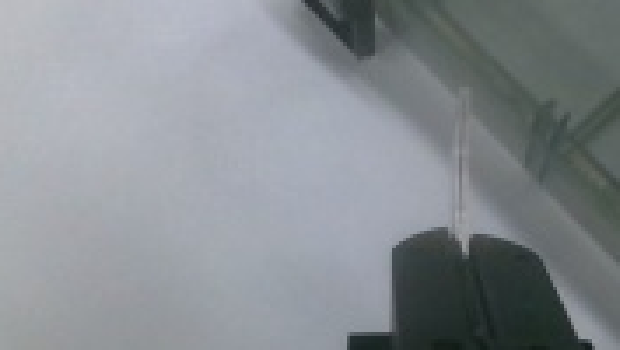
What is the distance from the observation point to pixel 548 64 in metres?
0.172

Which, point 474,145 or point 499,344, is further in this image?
point 474,145

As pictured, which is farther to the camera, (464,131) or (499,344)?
(464,131)

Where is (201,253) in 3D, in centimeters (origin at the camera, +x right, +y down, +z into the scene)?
(-2.4, 1.9, 17.9)

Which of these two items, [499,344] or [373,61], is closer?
[499,344]

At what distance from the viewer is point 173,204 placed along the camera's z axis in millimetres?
184

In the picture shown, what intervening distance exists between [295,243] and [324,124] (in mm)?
29

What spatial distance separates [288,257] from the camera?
6.87 inches

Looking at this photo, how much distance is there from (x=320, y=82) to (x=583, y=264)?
0.242 ft

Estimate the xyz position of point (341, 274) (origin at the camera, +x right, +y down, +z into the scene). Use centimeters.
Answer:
(0.8, 2.3, 17.1)

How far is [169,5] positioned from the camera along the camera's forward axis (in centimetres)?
19.7

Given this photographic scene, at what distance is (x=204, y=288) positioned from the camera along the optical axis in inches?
6.97

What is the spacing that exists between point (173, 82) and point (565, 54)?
9.3cm

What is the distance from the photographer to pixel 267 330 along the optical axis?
0.171m

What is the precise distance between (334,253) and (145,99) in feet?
0.199

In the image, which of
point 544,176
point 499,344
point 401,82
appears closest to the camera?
point 499,344

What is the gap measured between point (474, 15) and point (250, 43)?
0.054 metres

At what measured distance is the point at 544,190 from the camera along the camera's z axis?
16.4 cm

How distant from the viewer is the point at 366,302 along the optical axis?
16.8 cm

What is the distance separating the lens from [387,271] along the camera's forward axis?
0.552ft

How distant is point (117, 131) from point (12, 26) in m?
0.041

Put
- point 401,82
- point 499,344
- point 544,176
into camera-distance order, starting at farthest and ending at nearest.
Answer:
point 401,82 > point 544,176 > point 499,344

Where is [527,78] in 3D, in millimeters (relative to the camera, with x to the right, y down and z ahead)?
(50, -22, 172)
